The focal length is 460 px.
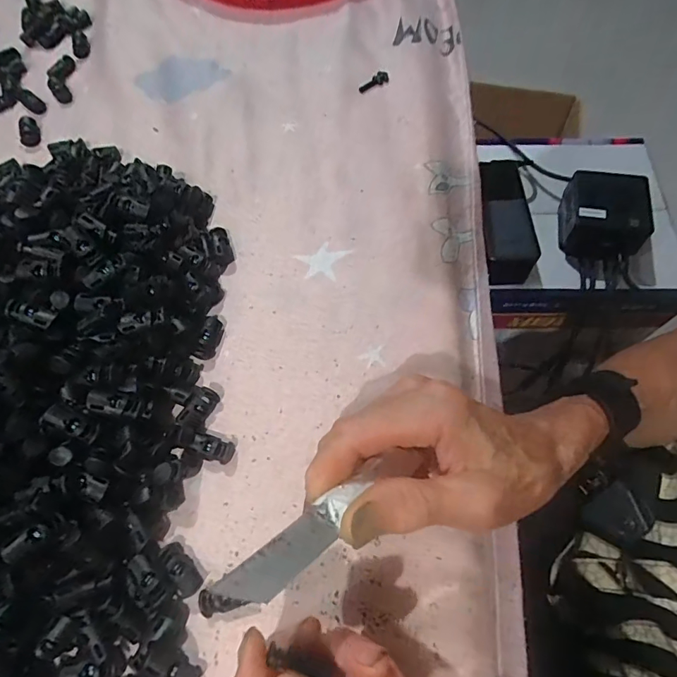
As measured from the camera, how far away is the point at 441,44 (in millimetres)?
431

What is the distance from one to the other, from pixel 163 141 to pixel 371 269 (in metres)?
0.21

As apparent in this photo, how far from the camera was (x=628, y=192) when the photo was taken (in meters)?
0.47

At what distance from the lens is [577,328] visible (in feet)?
1.73

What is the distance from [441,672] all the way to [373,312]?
0.20 metres

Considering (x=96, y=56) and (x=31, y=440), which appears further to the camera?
(x=96, y=56)

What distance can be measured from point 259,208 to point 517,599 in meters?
0.30

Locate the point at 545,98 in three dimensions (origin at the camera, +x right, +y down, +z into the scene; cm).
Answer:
(40.5, -47.0, 89.0)

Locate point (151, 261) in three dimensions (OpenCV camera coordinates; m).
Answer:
(-0.119, -0.049, 0.291)

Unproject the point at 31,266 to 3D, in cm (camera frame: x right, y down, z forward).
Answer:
(-17.6, -4.1, 26.1)

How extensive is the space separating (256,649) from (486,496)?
10.6cm

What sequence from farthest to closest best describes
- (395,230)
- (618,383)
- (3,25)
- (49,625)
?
(3,25)
(395,230)
(618,383)
(49,625)

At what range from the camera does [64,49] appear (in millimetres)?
431

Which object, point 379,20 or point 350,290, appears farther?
point 379,20

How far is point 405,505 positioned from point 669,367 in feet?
0.82

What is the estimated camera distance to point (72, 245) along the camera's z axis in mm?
270

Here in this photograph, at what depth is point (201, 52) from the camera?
0.41 metres

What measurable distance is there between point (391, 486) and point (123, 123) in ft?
1.25

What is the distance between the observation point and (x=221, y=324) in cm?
30.2

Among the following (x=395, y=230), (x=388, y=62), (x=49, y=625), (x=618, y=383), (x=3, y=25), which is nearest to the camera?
(x=49, y=625)

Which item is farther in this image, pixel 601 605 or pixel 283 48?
pixel 283 48

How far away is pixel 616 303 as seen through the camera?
19.15 inches

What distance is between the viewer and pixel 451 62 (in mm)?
410
